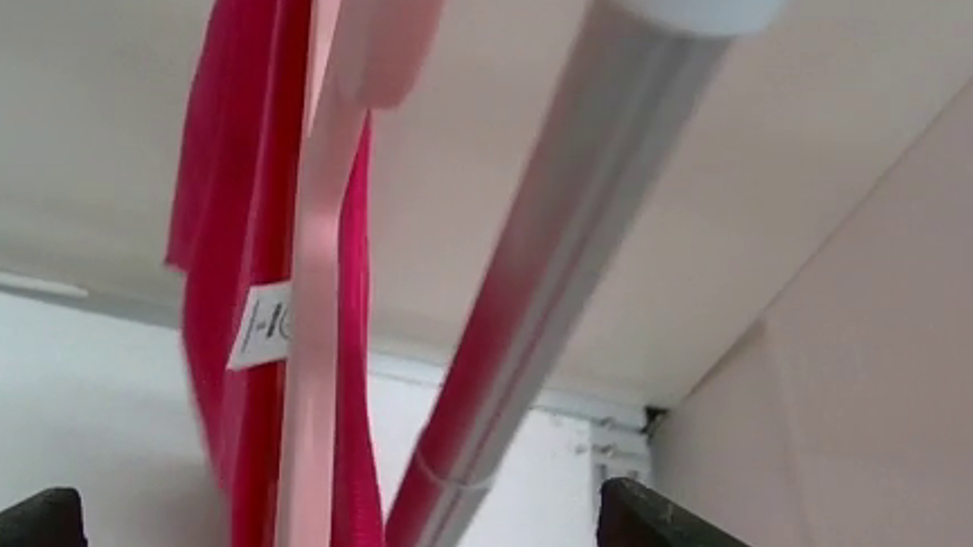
how far the rail at (x=552, y=291) from gripper fingers
Answer in a sentence.
Answer:
The gap from the gripper tips to the rail at (x=552, y=291) is around 4.9 centimeters.
